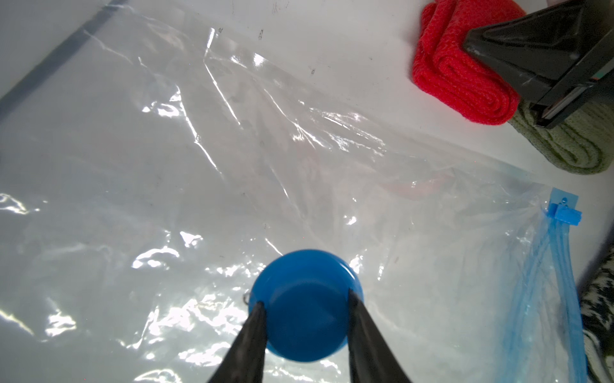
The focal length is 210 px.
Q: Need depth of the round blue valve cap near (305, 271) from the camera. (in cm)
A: ~9.2 centimetres
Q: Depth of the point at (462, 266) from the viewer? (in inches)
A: ~8.8 inches
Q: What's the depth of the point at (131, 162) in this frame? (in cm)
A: ~17.9 centimetres
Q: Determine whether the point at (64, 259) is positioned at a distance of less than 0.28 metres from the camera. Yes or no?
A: yes
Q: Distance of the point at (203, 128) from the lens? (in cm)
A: ~19.5 centimetres
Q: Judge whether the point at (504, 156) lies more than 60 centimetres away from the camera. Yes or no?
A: no
